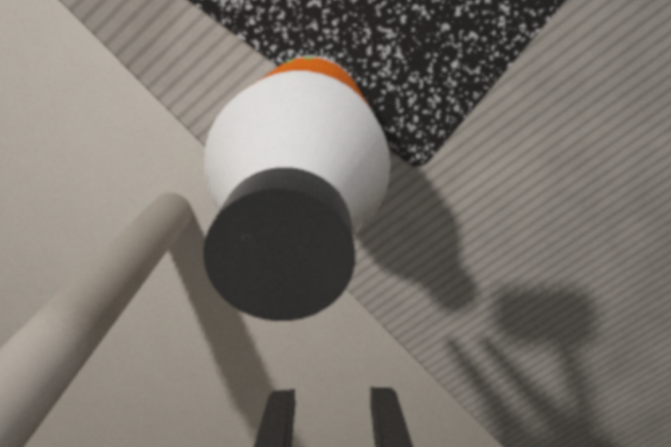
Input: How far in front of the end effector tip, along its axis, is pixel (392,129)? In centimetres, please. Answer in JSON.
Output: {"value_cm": 17.5}
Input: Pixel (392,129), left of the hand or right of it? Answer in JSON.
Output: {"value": "right"}
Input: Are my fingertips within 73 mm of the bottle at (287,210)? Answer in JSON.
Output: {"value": true}
